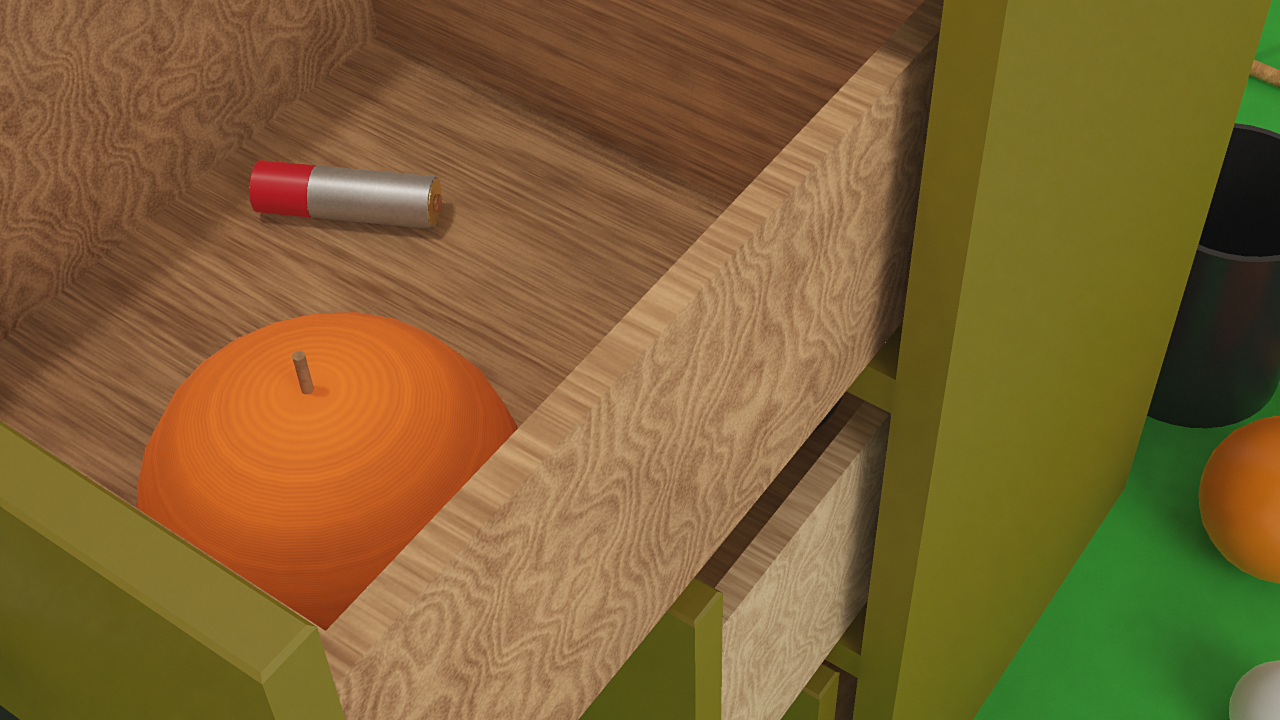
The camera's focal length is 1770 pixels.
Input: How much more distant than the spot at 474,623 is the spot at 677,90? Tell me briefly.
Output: 151 mm, approximately.
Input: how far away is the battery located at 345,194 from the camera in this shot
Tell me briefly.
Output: Estimated at 473 mm.
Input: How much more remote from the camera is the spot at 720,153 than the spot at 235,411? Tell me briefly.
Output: Looks like 131 mm.
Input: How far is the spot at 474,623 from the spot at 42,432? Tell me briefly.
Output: roughly 171 mm
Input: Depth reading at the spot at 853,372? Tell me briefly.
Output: Close to 442 mm.
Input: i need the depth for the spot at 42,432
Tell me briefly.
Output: Looks like 438 mm.
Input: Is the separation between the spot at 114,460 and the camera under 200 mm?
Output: no
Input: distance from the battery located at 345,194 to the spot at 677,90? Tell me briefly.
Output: About 93 mm.
